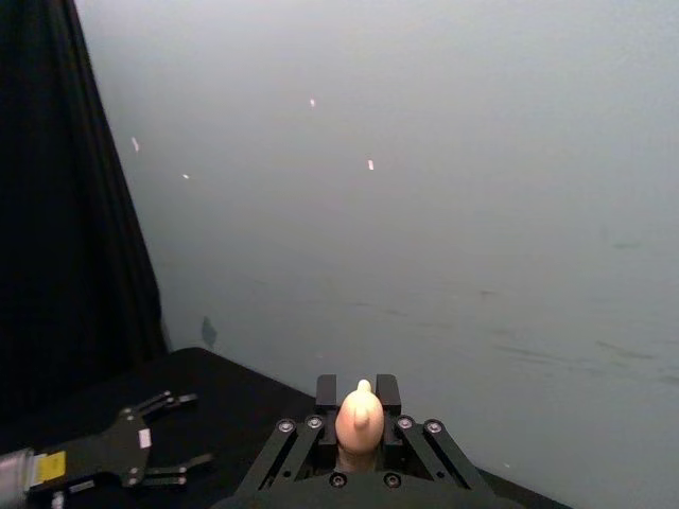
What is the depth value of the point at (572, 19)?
32 cm.
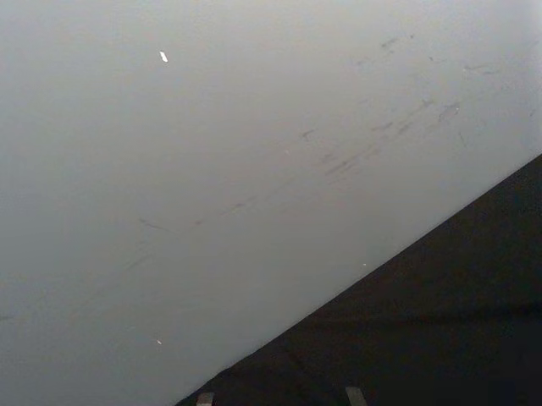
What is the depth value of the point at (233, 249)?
38 cm.
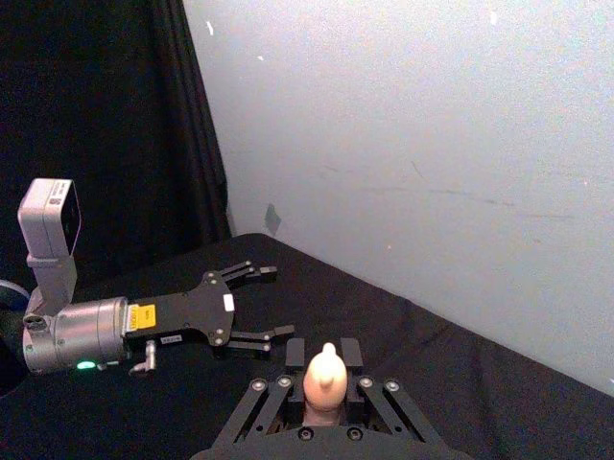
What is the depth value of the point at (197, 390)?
44 cm.
